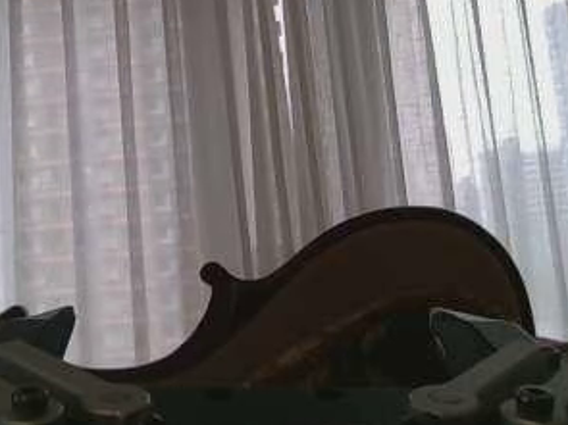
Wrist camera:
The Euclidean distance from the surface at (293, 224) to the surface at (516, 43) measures 101 cm.
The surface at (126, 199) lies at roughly 263 cm from the camera.
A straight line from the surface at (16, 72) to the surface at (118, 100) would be 40 cm long.
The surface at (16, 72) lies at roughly 265 cm from the camera.
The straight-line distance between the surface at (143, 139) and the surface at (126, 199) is 22 cm.
